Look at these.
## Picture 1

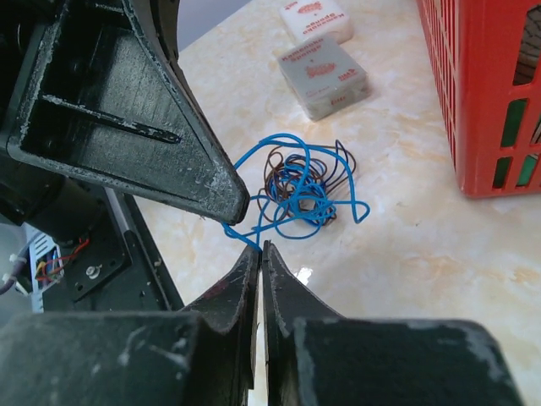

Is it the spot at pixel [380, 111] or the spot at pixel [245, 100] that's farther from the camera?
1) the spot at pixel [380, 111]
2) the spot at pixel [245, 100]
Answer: 2) the spot at pixel [245, 100]
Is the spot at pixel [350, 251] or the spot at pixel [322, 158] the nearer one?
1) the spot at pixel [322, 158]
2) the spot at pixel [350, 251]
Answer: 2) the spot at pixel [350, 251]
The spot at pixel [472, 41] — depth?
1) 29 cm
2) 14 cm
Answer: 2) 14 cm
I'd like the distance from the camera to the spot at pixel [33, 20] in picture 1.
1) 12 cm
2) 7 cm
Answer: 1) 12 cm
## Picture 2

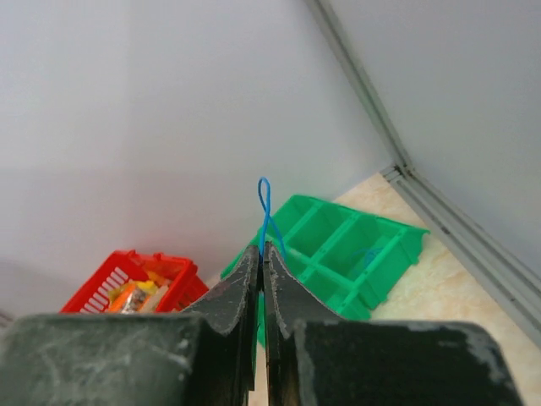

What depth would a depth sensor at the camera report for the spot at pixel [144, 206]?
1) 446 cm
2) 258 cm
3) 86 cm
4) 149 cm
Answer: 3) 86 cm
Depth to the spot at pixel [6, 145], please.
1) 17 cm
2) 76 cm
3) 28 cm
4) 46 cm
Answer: 2) 76 cm
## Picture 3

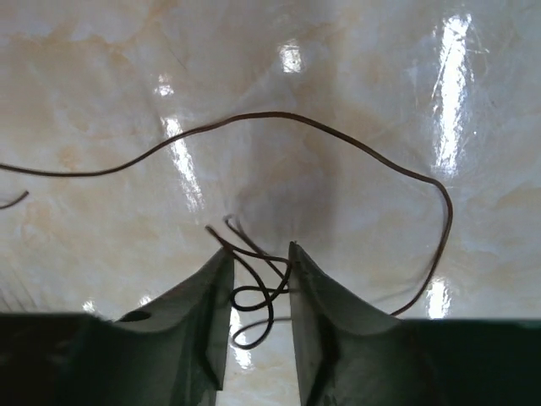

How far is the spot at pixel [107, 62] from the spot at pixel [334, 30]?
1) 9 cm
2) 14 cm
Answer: 1) 9 cm
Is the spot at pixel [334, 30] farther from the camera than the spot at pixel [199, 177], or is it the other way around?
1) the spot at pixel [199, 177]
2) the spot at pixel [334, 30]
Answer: 1) the spot at pixel [199, 177]
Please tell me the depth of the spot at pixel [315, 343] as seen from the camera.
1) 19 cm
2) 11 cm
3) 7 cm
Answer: 3) 7 cm
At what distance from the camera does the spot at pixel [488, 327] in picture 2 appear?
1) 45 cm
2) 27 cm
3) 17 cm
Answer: 1) 45 cm
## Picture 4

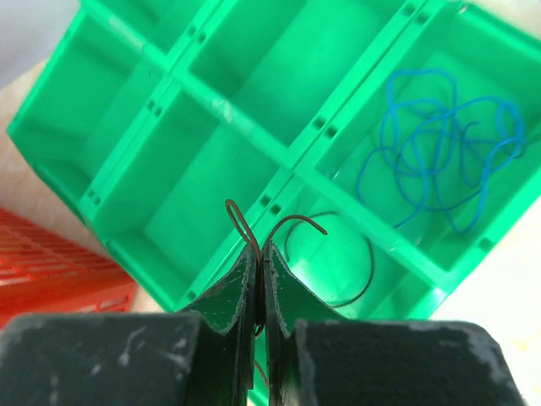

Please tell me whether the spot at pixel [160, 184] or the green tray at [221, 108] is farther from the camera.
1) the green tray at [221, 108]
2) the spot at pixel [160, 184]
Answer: 2) the spot at pixel [160, 184]
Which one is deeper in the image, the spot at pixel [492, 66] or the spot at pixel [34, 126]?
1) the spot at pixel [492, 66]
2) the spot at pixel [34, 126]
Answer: 2) the spot at pixel [34, 126]
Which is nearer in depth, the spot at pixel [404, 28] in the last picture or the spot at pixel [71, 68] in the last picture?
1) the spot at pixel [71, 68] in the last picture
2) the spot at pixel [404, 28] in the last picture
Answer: 2) the spot at pixel [404, 28] in the last picture
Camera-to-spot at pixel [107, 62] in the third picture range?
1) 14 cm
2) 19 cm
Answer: 1) 14 cm
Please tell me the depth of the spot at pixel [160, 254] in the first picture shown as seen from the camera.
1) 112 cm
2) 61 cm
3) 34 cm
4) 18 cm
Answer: 3) 34 cm
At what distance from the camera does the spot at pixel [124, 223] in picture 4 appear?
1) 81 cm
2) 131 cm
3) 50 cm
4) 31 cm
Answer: 4) 31 cm
